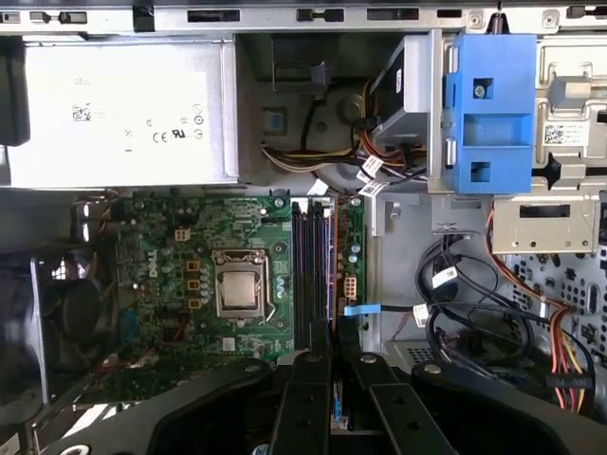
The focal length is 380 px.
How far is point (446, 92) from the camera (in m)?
0.202
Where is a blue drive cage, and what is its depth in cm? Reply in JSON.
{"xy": [489, 90], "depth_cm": 19.7}
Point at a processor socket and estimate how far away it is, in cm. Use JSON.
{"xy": [241, 269], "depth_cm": 35.7}
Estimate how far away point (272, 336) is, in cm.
36.9
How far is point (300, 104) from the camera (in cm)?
35.3
